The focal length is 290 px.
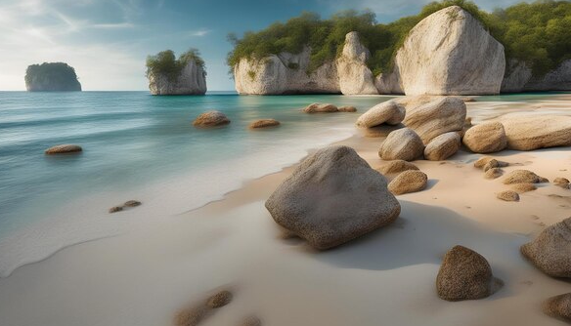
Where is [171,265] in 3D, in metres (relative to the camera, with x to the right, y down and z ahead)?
(-1.23, 1.11, 3.12)

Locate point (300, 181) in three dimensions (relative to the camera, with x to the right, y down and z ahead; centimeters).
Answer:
(19, 23, 366)

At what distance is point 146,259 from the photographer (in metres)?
3.29

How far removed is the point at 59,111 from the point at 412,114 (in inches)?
1324

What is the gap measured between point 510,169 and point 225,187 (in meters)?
5.23

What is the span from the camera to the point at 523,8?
179ft

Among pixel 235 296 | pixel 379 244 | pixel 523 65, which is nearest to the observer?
pixel 235 296

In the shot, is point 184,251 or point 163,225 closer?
point 184,251

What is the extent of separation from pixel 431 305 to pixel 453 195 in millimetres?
2438

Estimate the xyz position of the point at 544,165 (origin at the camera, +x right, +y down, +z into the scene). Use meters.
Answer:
(4.64, 0.04, 5.25)

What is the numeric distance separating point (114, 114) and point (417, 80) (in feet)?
128

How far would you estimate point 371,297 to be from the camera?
244cm

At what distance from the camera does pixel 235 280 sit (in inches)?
110

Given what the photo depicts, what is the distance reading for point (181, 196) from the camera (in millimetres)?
5322

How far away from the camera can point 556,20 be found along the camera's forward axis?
153 feet

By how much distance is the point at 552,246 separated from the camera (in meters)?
2.49

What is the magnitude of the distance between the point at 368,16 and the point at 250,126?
172ft

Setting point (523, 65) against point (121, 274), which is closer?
point (121, 274)

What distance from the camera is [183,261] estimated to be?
3199 mm

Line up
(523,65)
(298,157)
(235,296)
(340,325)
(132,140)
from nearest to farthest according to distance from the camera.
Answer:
(340,325)
(235,296)
(298,157)
(132,140)
(523,65)

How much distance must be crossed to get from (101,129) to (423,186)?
17361mm

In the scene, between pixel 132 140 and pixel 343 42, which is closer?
pixel 132 140

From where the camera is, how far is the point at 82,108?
3292cm
